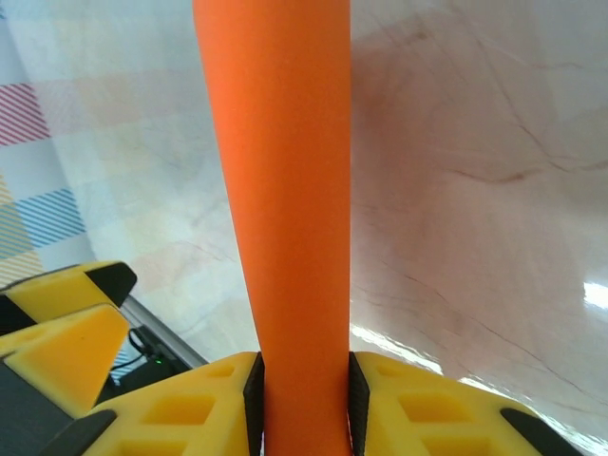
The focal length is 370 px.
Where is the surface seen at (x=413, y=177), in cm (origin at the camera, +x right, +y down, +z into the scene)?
(4.3, -2.0, 14.0)

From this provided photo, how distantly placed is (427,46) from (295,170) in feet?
0.270

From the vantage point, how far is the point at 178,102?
0.248m

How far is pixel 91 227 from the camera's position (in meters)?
0.604

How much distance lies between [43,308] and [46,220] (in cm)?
53.2

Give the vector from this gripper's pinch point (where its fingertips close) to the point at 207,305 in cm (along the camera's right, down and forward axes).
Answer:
(-8.6, 3.5, 25.0)

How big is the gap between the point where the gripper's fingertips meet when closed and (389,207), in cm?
8.3

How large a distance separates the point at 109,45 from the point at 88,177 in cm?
25.6

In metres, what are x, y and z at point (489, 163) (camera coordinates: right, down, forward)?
(0.060, -0.021, 0.118)

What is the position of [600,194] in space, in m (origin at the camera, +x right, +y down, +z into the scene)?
(0.082, -0.010, 0.100)

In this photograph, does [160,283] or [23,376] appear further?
[160,283]

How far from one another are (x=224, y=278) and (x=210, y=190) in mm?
75

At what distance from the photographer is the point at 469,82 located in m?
0.114

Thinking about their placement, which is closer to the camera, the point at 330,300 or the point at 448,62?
the point at 330,300

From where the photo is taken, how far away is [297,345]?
79 millimetres

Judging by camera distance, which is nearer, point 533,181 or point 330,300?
point 330,300

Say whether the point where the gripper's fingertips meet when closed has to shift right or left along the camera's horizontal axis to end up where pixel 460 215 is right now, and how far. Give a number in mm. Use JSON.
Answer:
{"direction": "right", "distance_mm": 55}

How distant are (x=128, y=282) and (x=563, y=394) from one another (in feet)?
0.698

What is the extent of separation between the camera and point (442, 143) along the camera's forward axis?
0.127 meters

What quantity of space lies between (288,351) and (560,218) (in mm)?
89

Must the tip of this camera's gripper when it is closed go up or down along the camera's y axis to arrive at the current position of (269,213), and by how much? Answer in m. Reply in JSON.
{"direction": "up", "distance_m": 0.038}

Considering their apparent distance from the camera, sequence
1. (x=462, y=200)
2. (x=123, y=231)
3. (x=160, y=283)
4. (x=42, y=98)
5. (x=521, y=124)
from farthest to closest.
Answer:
(x=42, y=98)
(x=123, y=231)
(x=160, y=283)
(x=462, y=200)
(x=521, y=124)

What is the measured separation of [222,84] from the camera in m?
0.066

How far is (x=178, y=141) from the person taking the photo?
26.8cm

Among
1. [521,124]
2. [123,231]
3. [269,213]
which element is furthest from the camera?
[123,231]

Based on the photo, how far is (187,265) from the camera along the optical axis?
34.4 centimetres

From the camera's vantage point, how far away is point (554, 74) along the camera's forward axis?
9.8cm
